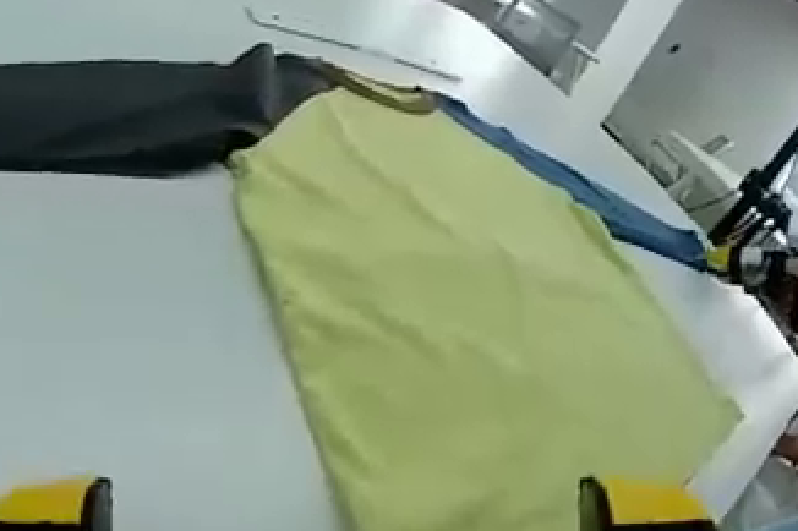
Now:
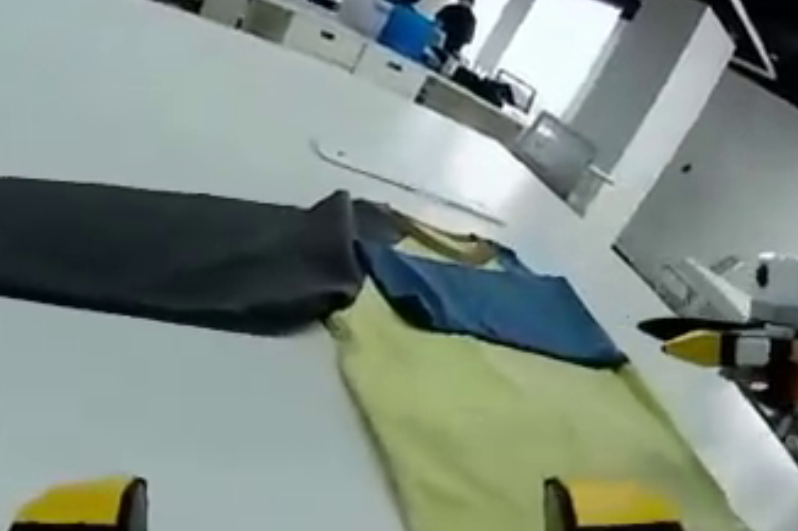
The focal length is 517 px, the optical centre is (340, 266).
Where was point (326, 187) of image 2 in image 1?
[250, 43]
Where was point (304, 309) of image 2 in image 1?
[204, 150]
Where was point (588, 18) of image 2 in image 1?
out of view
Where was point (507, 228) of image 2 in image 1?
[461, 84]
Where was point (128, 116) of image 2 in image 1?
[51, 5]
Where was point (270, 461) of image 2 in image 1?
[145, 290]
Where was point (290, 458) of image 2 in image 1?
[166, 287]
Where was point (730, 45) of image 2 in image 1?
out of view
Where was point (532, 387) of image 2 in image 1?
[466, 228]
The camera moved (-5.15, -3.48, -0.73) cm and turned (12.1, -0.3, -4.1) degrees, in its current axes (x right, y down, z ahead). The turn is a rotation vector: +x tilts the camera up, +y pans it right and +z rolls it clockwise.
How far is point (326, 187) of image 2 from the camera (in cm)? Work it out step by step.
In image 1: (250, 43)
Lens distortion: too large to triangulate
Estimated depth ≈ 47.8 cm
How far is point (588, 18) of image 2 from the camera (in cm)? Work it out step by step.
In image 1: out of view, so can't triangulate
Estimated depth ≈ 498.1 cm
